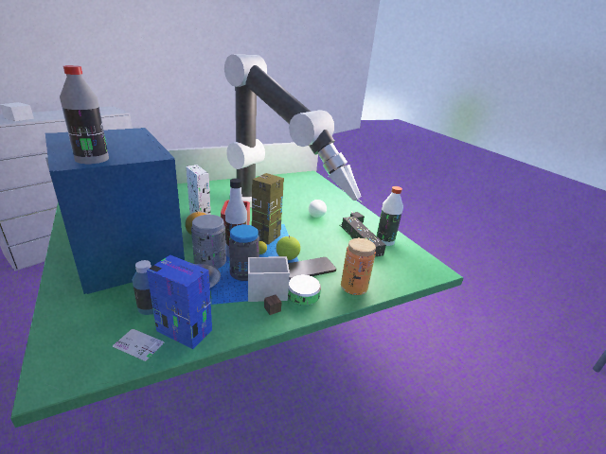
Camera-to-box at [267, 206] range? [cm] 103.0 cm.
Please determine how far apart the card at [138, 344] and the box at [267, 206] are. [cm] 49.4 cm.
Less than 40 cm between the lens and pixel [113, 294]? No.
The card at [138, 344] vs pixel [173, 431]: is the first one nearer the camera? Yes.
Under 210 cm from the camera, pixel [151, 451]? Yes.
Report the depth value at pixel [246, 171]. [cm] 125.8 cm.
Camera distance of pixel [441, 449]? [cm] 125.5 cm.
